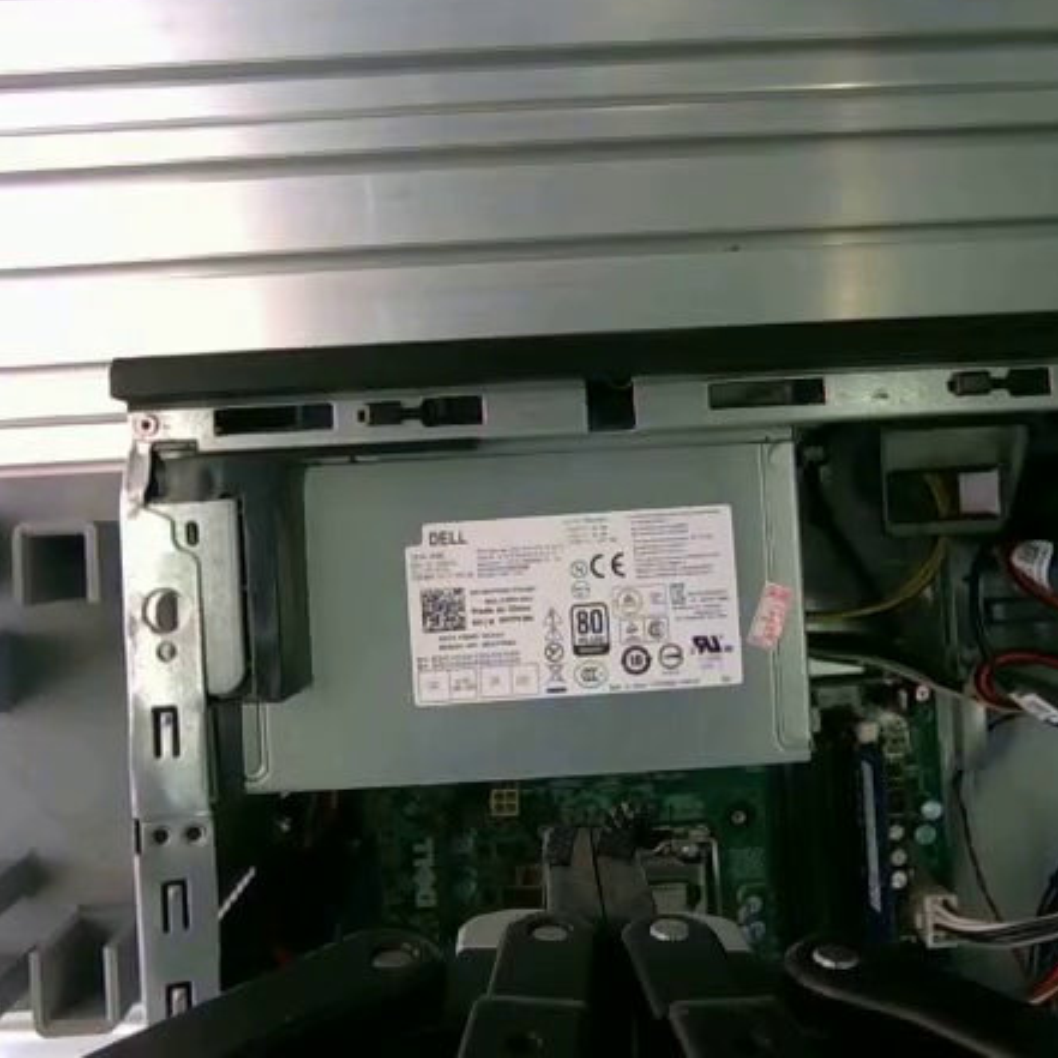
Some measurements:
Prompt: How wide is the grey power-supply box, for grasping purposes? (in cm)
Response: About 7.7 cm.

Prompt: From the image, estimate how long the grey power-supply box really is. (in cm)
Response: About 11.4 cm.

